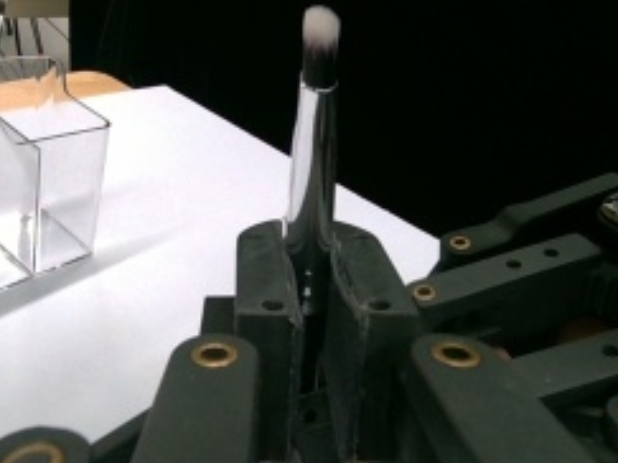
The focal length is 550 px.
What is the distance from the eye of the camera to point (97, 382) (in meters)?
0.25

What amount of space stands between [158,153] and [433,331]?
35.8cm

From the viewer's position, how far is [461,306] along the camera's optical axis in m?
0.13

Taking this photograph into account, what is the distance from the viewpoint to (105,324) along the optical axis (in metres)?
0.28

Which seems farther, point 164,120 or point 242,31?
point 242,31

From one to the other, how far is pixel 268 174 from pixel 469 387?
420 millimetres

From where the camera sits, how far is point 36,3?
1.51 m

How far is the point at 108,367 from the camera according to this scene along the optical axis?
0.26 meters

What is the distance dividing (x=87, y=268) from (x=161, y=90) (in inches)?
12.10

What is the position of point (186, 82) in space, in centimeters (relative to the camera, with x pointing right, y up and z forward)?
(-29.7, 36.0, 131.2)

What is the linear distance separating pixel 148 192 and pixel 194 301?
0.386 feet

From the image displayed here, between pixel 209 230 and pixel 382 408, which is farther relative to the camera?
pixel 209 230

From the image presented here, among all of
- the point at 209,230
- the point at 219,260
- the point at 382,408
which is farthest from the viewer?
the point at 209,230

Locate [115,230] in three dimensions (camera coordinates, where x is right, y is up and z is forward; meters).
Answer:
(-0.125, 0.001, 0.346)

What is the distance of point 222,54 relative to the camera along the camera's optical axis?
1.24 meters

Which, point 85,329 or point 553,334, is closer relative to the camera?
point 553,334

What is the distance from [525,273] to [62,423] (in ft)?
0.63

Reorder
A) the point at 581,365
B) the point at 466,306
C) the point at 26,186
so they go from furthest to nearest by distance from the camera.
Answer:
the point at 26,186 > the point at 466,306 > the point at 581,365

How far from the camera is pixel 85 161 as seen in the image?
0.895ft

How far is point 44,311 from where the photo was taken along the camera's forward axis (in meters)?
0.27

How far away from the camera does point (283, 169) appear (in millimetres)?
493

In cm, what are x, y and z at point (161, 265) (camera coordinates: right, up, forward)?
(-9.1, -2.1, 33.1)

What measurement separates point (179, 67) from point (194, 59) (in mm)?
53
